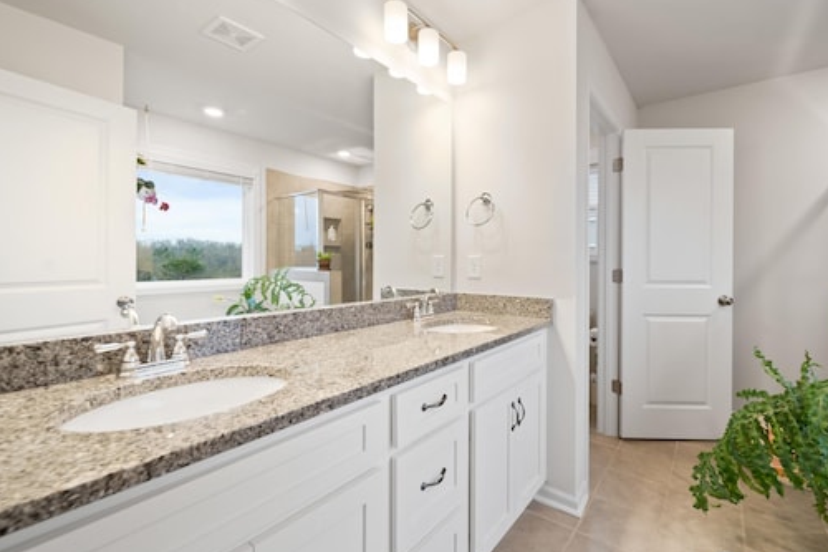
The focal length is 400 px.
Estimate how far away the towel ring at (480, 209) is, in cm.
211.7
